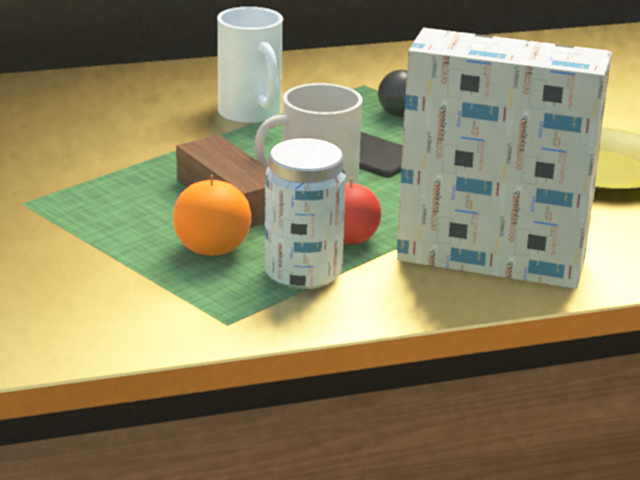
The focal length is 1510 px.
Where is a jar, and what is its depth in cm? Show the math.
Pixel: (304, 213)
Endpoints: (302, 288), (307, 139)
Size in pixels = sqrt((307 - 302)^2 + (288 - 139)^2) = 149 px
Physical size ≈ 13.5 cm
Distance = focal length * physical size / size in pixels = 1510 * 13.5 / 149 = 136.8 cm
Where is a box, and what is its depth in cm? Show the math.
Pixel: (500, 155)
Endpoints: (482, 273), (511, 39)
Size in pixels = sqrt((511 - 482)^2 + (273 - 39)^2) = 236 px
Physical size ≈ 21.9 cm
Distance = focal length * physical size / size in pixels = 1510 * 21.9 / 236 = 140.1 cm
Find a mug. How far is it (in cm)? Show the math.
Pixel: (249, 64)
Endpoints: (250, 7), (250, 122)
Size in pixels = 122 - 7 = 115 px
Physical size ≈ 13.3 cm
Distance = focal length * physical size / size in pixels = 1510 * 13.3 / 115 = 174.6 cm
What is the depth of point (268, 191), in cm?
134.9
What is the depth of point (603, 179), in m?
1.593
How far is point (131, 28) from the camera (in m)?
1.968
